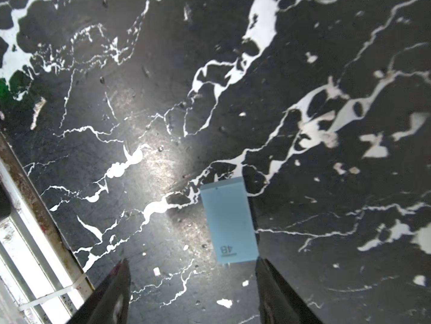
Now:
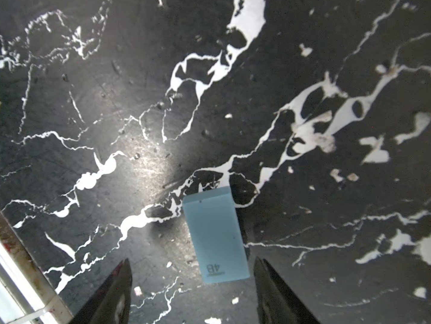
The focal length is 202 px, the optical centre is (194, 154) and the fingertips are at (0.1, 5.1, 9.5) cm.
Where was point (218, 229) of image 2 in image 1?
[231, 215]
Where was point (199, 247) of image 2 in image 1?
[214, 232]
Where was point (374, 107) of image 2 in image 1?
[373, 108]
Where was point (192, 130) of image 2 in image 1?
[210, 127]
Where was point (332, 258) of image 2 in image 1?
[335, 245]
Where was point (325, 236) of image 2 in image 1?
[329, 224]
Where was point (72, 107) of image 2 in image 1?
[106, 105]
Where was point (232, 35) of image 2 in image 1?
[247, 45]
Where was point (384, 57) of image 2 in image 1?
[381, 63]
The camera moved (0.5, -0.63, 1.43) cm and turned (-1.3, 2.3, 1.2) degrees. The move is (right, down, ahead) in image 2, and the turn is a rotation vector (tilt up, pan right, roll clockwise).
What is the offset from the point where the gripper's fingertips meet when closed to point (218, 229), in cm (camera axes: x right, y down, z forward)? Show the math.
Same point in image 1: (231, 215)
Lens distortion: small
With the camera's turn undone = (231, 215) rotated by (1.3, -2.3, -1.2) degrees = (224, 209)
Disparity in y = 209 - 229 = -20 px
Pixels from centre = 209 - 154 = 55 px
Depth = (focal length · move down - pixels from centre · move ahead) / disparity = (202 · (-0.63) - 55 · 1.43) / (-20) = (-127.26 - 78.65) / (-20) = -205.91 / (-20) = 10.3 cm
Right of the camera ≈ 1.2 cm
Down from the camera ≈ 3.5 cm
From the fingertips = (right, down, depth) - fingertips = (1.2, 3.5, 10.3) - (0.1, 5.1, 9.5) = (1.1, -1.6, 0.8) cm
Between the fingers? maybe
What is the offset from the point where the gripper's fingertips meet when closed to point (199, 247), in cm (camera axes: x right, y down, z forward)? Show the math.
Same point in image 1: (214, 232)
Lens distortion: small
With the camera's turn undone = (214, 232) rotated by (1.3, -2.3, -1.2) degrees = (207, 226)
Disparity in y = 226 - 247 = -21 px
Pixels from centre = 226 - 154 = 72 px
Depth = (focal length · move down - pixels from centre · move ahead) / disparity = (202 · (-0.63) - 72 · 1.43) / (-21) = (-127.26 - 102.96) / (-21) = -230.22 / (-21) = 11.0 cm
Right of the camera ≈ 0.3 cm
Down from the camera ≈ 4.7 cm
From the fingertips = (right, down, depth) - fingertips = (0.3, 4.7, 11.0) - (0.1, 5.1, 9.5) = (0.2, -0.4, 1.5) cm
Between the fingers? maybe
